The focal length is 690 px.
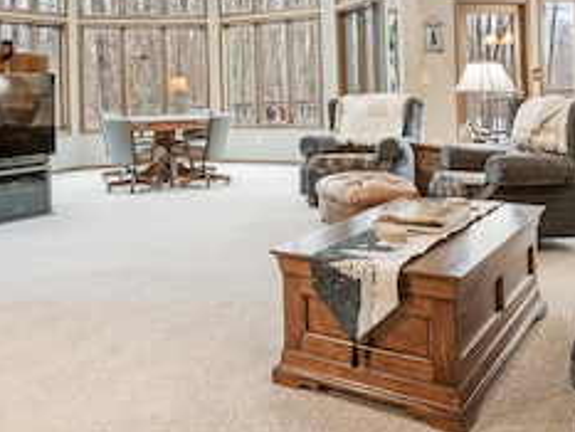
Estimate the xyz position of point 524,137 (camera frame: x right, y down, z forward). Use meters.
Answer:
(1.58, -0.55, 4.60)

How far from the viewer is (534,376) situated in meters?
2.54

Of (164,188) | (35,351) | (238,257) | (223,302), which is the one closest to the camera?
(35,351)

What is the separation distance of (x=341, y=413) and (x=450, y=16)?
5.96m

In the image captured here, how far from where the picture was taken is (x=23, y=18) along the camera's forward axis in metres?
8.83

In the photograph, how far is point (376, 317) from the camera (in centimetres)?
224

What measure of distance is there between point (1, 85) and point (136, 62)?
4.39 m

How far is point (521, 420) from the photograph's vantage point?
2241 mm

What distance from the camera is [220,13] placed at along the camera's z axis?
32.8 feet

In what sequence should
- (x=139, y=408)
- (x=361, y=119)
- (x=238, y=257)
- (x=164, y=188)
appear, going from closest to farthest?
(x=139, y=408) < (x=238, y=257) < (x=361, y=119) < (x=164, y=188)

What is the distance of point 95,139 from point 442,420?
8.46 meters

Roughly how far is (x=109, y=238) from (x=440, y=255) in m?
3.23

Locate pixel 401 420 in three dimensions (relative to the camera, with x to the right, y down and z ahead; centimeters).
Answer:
(35, 62, 226)

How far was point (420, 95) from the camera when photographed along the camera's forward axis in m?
7.24

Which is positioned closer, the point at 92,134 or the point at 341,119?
the point at 341,119

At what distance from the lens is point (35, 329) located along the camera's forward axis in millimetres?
3159

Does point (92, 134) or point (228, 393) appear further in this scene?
point (92, 134)

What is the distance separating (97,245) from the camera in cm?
482

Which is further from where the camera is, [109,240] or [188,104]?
[188,104]

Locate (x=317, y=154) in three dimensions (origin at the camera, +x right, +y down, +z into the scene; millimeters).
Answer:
(268, -601, 6362)

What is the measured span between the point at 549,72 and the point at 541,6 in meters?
0.79

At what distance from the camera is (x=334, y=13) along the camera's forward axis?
8888 mm

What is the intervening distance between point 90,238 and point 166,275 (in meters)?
1.32
